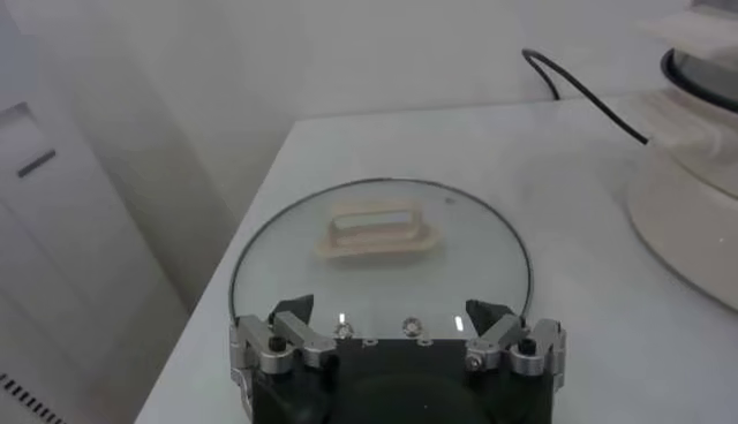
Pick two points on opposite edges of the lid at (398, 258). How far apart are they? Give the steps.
Real size ≈ 28.2 cm
Endpoints: (241, 258), (527, 258)
Apparent size = 527 - 241 = 286 px
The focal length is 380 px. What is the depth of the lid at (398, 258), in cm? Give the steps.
Depth = focal length × real size / apparent size = 380 × 28.2 / 286 = 37.5 cm
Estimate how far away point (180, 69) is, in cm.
62.2
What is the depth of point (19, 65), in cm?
47.2
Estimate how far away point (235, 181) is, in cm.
75.1
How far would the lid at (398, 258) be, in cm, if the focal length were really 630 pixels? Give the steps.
Depth = focal length × real size / apparent size = 630 × 28.2 / 286 = 62.1 cm
